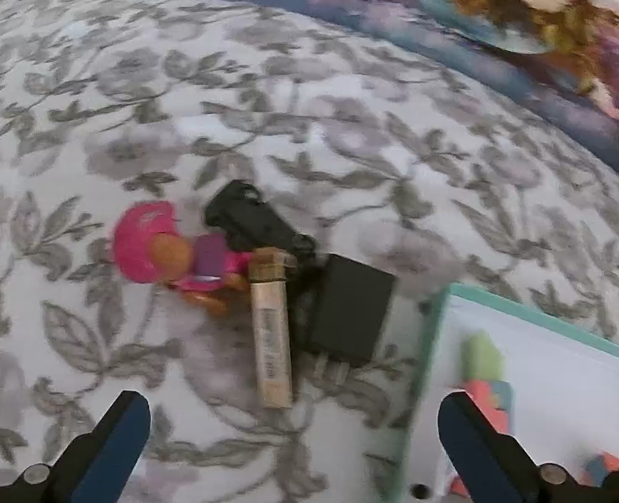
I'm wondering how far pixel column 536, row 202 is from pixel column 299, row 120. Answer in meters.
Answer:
about 0.217 meters
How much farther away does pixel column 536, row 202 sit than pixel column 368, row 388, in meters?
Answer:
about 0.093 meters
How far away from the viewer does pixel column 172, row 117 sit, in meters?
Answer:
about 0.264 meters
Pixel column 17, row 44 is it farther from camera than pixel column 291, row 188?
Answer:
yep
